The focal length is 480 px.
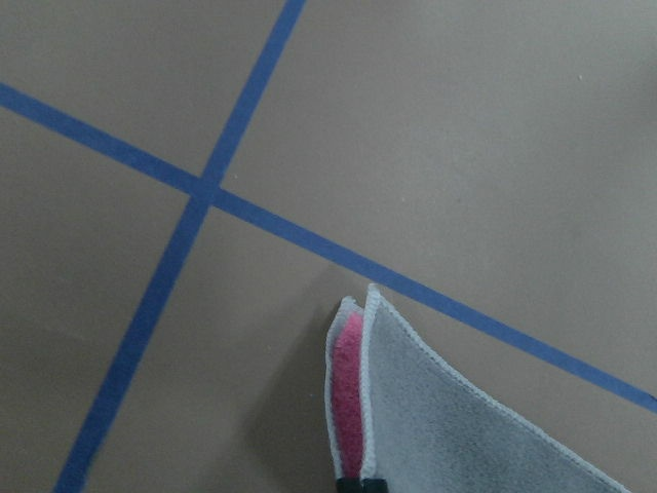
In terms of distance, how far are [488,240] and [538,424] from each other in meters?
0.104

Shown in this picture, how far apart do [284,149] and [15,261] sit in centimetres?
12.7

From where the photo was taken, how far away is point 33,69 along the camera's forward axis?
0.202m

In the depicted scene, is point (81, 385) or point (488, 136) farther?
point (488, 136)

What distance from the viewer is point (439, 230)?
266 millimetres

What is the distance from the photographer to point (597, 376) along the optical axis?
0.935 ft

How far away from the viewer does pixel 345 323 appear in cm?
23.1

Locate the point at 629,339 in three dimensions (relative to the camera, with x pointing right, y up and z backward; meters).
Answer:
(0.193, -0.058, -0.304)

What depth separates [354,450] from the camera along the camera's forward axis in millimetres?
212

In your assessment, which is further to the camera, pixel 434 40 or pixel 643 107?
pixel 643 107

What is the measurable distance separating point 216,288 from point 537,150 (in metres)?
0.227

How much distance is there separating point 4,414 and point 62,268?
0.188 feet

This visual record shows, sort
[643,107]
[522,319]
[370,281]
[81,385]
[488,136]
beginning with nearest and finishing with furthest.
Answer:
[81,385], [370,281], [522,319], [488,136], [643,107]

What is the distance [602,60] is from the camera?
1.170 feet

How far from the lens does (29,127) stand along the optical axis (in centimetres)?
19.7

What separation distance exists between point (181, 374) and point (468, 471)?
0.482 feet

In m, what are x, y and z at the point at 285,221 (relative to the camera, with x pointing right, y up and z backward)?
(-0.021, 0.013, -0.232)

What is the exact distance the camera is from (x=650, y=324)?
12.37 inches

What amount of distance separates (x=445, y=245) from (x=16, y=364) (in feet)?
0.679

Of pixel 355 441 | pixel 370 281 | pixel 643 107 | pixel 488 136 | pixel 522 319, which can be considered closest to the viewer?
pixel 355 441

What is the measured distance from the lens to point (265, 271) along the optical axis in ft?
0.729

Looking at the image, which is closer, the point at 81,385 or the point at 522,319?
the point at 81,385

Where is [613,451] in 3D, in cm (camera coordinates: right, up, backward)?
(16.6, -11.8, -27.6)
